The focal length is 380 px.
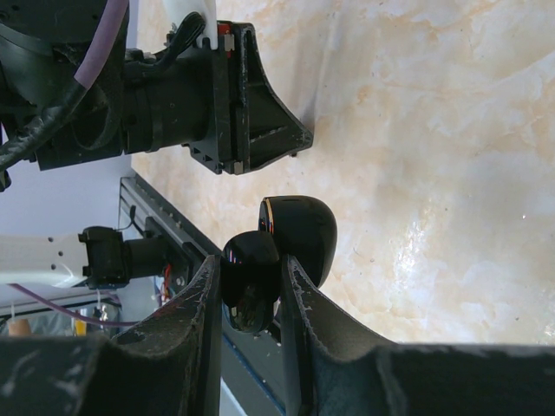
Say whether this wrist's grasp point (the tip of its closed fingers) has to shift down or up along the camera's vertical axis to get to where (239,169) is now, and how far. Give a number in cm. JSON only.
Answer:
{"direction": "up", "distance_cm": 4.8}

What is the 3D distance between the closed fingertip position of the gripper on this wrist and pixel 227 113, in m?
0.13

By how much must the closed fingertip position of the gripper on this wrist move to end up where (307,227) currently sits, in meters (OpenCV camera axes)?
(0.021, -0.014, 0.005)

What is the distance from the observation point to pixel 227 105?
24.1 cm

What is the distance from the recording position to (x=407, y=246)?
0.841 ft

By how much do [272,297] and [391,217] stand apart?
18.6 cm

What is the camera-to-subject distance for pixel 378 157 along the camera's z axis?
271mm

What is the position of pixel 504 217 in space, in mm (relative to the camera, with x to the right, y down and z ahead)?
(123, 5, 206)

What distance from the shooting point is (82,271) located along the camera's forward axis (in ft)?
1.62

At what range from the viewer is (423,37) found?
9.42 inches

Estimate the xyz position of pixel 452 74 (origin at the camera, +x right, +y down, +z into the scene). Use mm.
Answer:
(104, -79, 226)

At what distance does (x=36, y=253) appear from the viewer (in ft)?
1.46

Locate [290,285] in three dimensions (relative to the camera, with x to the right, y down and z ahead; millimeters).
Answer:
(3, 22, 107)

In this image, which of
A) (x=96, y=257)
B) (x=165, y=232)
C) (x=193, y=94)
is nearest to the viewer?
(x=193, y=94)

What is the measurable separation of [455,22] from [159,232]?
520 mm

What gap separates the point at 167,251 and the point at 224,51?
1.401 ft

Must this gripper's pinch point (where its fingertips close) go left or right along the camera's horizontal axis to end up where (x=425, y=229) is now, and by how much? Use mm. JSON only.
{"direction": "right", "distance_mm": 104}

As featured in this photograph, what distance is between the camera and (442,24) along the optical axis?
22.9 cm

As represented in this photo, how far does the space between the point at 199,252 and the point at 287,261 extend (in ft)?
1.35

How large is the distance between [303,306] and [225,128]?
0.18 metres

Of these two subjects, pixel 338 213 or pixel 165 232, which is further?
pixel 165 232

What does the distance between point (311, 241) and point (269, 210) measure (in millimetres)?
22

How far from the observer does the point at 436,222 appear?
23.8 cm

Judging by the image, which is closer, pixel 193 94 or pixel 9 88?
pixel 9 88

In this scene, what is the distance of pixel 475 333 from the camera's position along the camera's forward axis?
0.22m

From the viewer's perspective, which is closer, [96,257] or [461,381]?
[461,381]

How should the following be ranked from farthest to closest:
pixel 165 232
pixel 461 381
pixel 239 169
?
1. pixel 165 232
2. pixel 239 169
3. pixel 461 381
